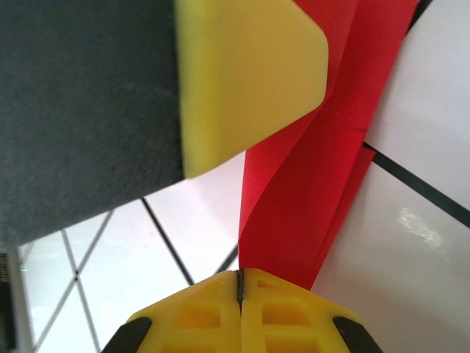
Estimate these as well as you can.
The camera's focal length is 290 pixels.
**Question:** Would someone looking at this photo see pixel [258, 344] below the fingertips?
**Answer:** yes

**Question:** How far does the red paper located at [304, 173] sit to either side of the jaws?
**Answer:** 2.4 cm to the right

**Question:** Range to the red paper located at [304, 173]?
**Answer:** 10.9 cm

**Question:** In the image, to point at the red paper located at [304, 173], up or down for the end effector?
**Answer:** up

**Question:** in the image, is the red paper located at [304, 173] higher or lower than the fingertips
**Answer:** higher

